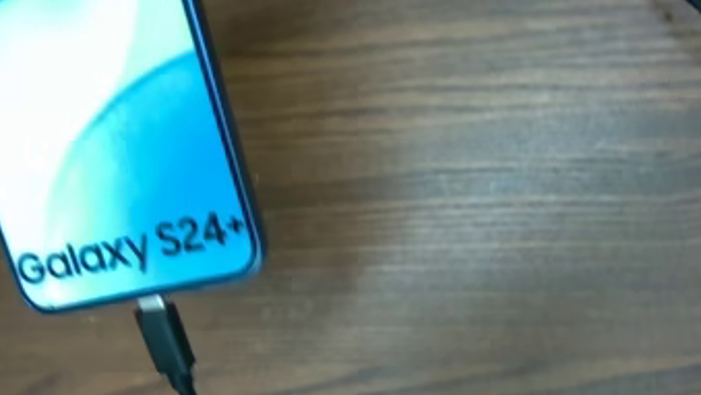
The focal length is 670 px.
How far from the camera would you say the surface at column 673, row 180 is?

29.7 centimeters

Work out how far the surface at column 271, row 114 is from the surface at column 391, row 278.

10.2 centimeters

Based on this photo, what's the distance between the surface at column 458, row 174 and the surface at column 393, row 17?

8.3 centimeters

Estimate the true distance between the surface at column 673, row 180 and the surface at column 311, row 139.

16.8 centimeters

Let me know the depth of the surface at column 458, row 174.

31.8 centimeters

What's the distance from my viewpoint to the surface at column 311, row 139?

33.6 centimeters

